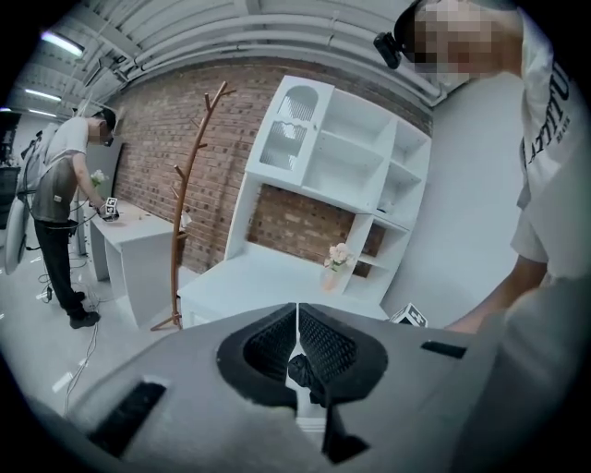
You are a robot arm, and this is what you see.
Looking through the camera, the spot at pixel (411, 250) is about 0.966 m away.
The camera is separated from the spot at pixel (226, 159) by 0.949 m.
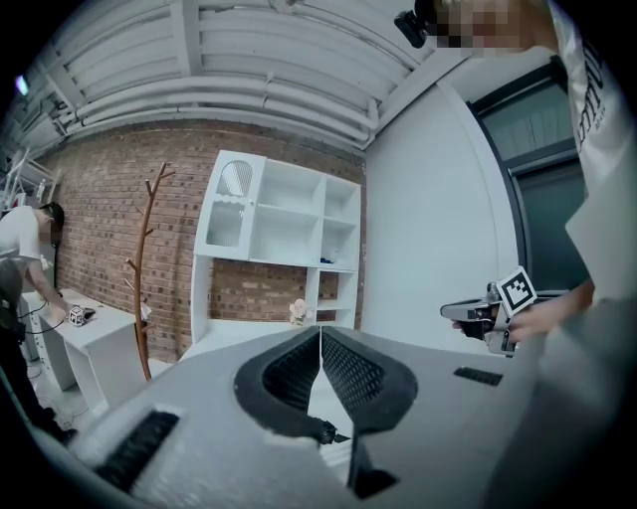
Looking through the camera, the spot at pixel (345, 178) is about 1.435 m away.
The camera is separated from the spot at pixel (449, 327) by 0.641 m.
